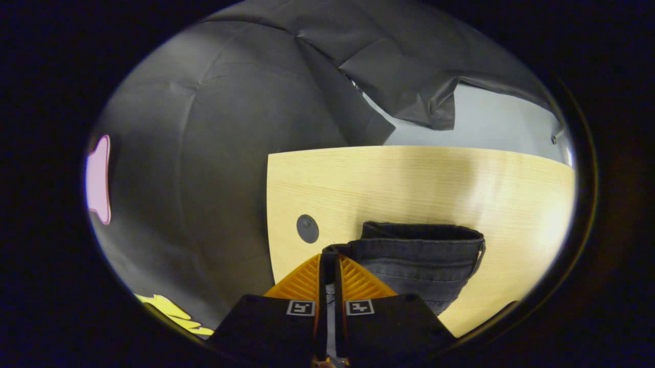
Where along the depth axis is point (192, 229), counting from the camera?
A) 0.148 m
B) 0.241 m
B

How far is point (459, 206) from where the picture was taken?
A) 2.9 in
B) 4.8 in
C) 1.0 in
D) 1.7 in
B

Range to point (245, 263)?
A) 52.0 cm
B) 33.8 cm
B

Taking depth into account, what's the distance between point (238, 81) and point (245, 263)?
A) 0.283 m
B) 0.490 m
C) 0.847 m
B

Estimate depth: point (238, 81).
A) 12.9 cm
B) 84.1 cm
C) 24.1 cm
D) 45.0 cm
C

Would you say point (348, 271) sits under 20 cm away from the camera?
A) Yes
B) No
A

